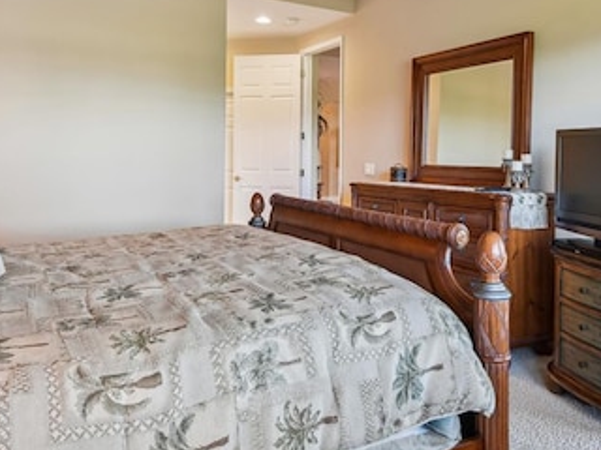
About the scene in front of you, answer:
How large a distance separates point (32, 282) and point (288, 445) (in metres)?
1.10

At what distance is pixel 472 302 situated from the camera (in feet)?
5.27

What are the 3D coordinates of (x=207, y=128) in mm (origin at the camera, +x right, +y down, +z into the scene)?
(-768, -841, 4413)

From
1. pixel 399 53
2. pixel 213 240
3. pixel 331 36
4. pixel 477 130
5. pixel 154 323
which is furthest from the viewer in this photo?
pixel 331 36

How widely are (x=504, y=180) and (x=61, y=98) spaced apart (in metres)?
3.24

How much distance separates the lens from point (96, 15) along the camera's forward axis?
155 inches

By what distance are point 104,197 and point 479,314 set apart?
10.8 feet

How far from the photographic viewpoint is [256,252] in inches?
87.1

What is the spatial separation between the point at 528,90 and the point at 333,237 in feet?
5.74

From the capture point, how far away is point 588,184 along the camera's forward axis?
8.43 ft

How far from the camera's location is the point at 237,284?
1.73m

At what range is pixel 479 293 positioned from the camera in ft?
5.12

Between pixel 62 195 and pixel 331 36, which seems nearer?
pixel 62 195

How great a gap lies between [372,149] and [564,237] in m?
2.14

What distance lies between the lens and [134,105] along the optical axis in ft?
13.6

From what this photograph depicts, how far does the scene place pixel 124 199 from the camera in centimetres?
418

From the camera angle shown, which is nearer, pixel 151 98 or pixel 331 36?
pixel 151 98

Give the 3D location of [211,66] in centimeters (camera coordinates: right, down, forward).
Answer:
(-74, -137, 436)

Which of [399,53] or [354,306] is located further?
[399,53]

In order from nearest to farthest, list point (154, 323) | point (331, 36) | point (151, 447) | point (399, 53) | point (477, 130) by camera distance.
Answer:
point (151, 447)
point (154, 323)
point (477, 130)
point (399, 53)
point (331, 36)

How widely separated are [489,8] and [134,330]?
3.24m

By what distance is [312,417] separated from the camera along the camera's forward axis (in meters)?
1.35

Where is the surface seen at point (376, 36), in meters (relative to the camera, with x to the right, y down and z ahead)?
(0.73, -1.79, 4.66)
